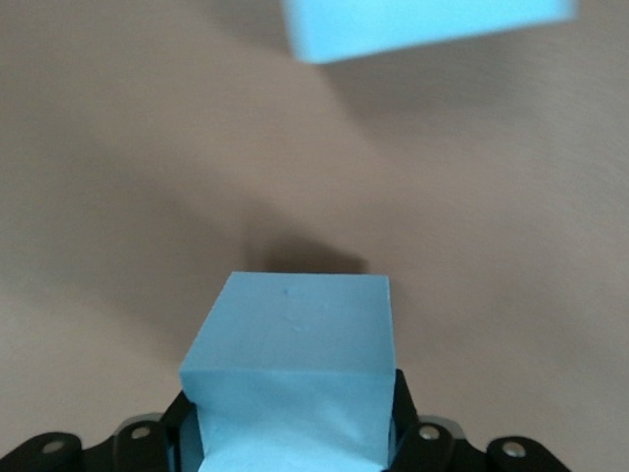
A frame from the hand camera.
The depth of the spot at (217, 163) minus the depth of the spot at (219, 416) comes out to 4 centimetres.
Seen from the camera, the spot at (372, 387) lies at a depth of 12 centimetres.
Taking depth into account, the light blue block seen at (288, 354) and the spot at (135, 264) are 9 centimetres apart.
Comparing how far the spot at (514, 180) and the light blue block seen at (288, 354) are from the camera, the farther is the spot at (514, 180).
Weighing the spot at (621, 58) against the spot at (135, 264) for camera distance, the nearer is the spot at (621, 58).
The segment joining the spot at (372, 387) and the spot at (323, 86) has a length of 10 centimetres.
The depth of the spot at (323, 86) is 16 centimetres.
